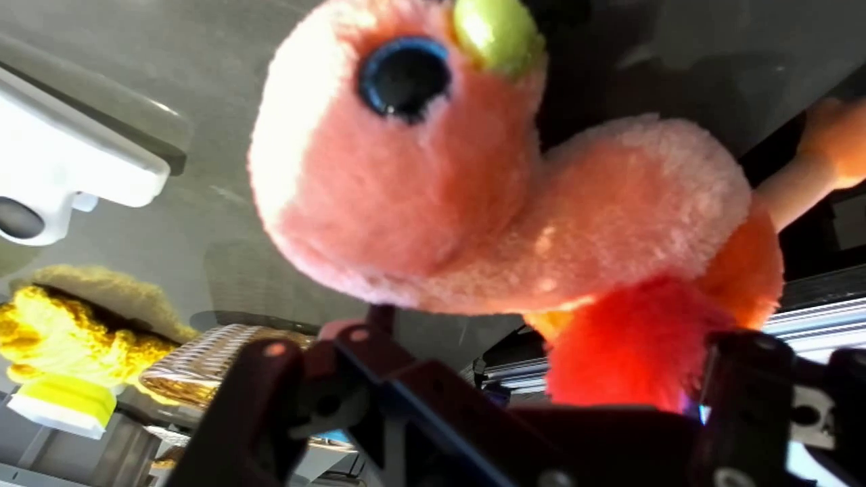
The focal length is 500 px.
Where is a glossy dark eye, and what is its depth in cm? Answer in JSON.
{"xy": [404, 70], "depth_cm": 9.8}
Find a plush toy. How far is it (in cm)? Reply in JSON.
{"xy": [603, 235], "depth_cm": 12.9}
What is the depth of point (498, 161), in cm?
10.8
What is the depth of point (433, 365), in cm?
9.8
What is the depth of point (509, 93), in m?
0.103
